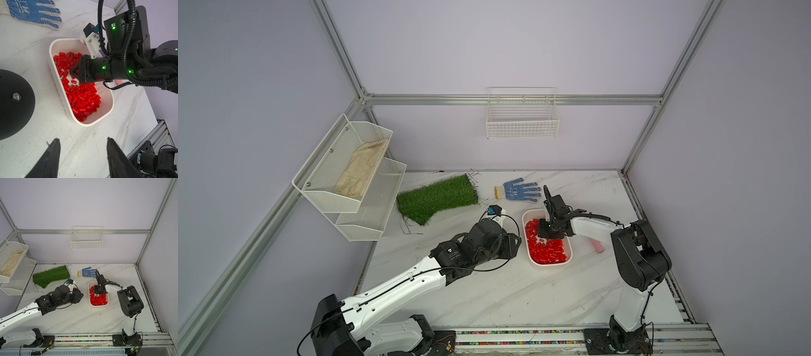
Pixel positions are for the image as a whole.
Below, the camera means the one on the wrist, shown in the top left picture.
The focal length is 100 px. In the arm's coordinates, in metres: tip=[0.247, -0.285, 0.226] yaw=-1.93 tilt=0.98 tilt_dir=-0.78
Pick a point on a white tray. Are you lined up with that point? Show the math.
White tray: pixel (106, 107)
Going straight down, the gripper lands at: (43, 136)
Offset right in the picture ≈ 0.180 m
Offset up in the picture ≈ 0.081 m
Picture right, in the arm's axes = (cos(yaw), sin(yaw)) = (cos(-1.93), sin(-1.93)) = (-0.352, -0.936)
Picture up, in the arm's axes = (-sin(yaw), cos(yaw)) = (0.936, -0.352)
Move = offset right × picture right + offset up × picture up = 0.180 × (-0.352, -0.936) + 0.081 × (0.936, -0.352) = (0.012, -0.197) m
Target = tip + move = (0.247, -0.285) + (0.012, -0.197) = (0.259, -0.482) m
Length of the move = √(0.012² + (-0.197)²) = 0.197 m
Lined up (within 0.02 m)? 0.197 ≥ 0.02, so no
